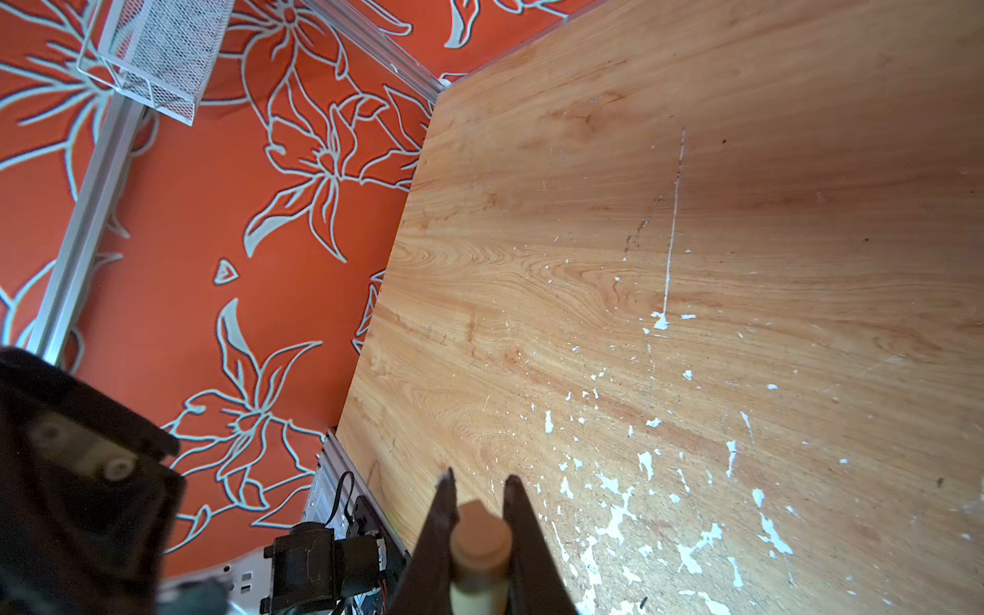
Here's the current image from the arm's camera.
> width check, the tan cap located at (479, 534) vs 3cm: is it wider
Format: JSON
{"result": false}
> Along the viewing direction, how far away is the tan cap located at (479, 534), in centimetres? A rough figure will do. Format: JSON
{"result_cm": 7}
